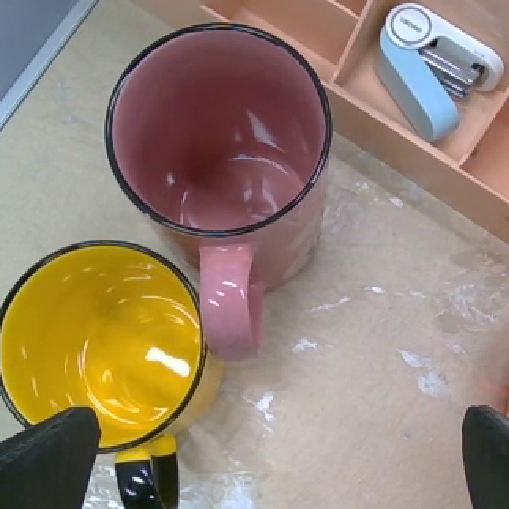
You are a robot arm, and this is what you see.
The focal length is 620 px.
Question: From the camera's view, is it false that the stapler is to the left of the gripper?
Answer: yes

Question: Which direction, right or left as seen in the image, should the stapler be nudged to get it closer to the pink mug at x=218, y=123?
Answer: left

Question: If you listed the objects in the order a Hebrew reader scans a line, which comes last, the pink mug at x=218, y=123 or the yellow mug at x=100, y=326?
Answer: the yellow mug

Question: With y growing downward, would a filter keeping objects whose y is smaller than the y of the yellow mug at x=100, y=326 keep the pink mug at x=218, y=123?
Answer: yes

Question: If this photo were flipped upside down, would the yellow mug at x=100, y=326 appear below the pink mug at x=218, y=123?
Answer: no

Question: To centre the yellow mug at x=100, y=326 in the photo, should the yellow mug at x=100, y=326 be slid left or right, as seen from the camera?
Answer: right

